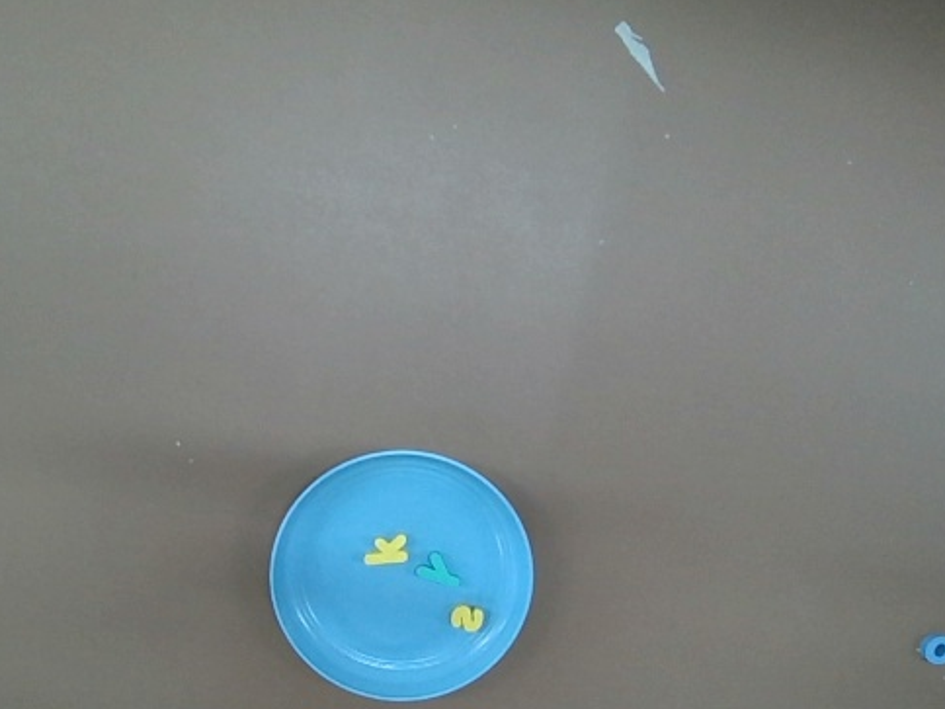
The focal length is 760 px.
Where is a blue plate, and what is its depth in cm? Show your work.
Location: (381, 616)
Edge pixels: (270, 576), (532, 576)
Apparent size = 532 - 270 = 262 px
Actual size: about 19.8 cm
Distance from the camera = focal length * actual size / apparent size = 760 * 19.8 / 262 = 57.4 cm
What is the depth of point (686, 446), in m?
0.577
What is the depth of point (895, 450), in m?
0.581
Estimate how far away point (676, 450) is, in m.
0.578
